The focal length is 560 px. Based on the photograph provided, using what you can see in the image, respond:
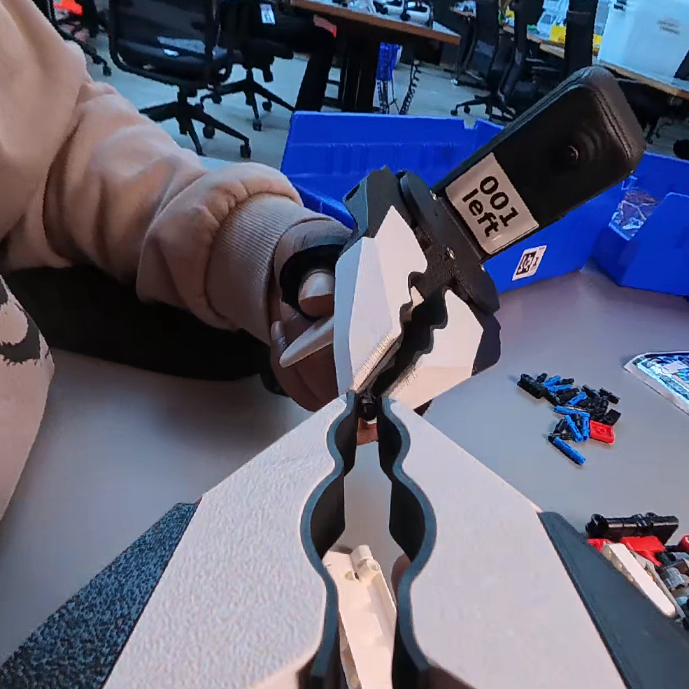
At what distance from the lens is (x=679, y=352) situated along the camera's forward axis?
1.671 feet

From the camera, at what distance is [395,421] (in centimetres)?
11.9

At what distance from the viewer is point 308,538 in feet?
0.280

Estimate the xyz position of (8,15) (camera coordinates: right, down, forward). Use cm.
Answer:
(-17.3, -16.3, 34.5)

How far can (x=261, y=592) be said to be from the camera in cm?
7.5

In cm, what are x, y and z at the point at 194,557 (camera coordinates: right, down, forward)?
(-2.2, 3.3, 8.1)

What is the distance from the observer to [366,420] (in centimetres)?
12.5

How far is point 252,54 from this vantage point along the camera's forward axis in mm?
3562

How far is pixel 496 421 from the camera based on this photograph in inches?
14.39

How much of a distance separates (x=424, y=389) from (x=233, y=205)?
0.202m

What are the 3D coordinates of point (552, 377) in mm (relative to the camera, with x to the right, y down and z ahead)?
(158, 30, 419)

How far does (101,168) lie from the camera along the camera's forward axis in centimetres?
36.5

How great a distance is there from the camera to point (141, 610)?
2.84 inches
